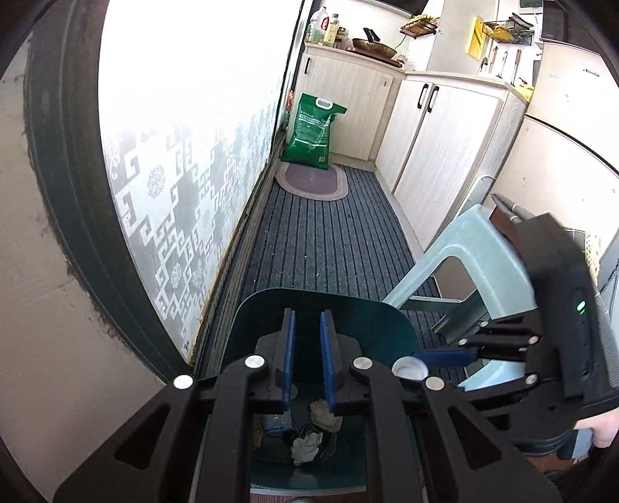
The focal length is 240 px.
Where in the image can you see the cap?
(406, 367)

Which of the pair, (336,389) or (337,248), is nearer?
(336,389)

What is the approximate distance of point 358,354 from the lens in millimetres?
86

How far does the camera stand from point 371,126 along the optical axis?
48.23 inches

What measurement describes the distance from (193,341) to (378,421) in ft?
1.123

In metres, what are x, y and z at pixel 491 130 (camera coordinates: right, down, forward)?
(0.514, -0.352, 0.442)

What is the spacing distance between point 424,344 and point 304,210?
2.099ft

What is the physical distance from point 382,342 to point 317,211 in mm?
693

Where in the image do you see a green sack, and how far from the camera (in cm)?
(311,131), 115.6 cm

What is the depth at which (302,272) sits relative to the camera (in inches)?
26.89

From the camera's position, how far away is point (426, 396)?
60mm

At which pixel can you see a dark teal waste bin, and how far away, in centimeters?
(347, 309), 29.5 centimeters

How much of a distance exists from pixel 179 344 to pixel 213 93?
1.017ft

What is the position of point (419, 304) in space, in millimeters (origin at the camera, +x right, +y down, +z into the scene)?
(252, 108, 485)

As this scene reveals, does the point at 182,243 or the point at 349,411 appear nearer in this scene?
the point at 349,411

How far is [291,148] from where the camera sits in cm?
120.6

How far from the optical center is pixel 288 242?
764mm

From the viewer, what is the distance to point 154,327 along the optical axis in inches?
6.89

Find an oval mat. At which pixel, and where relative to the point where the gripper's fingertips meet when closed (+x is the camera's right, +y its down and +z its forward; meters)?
(313, 180), offset (0.032, -0.410, 1.002)

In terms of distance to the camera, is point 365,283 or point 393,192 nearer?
point 365,283

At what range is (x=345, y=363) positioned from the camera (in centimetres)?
8.2
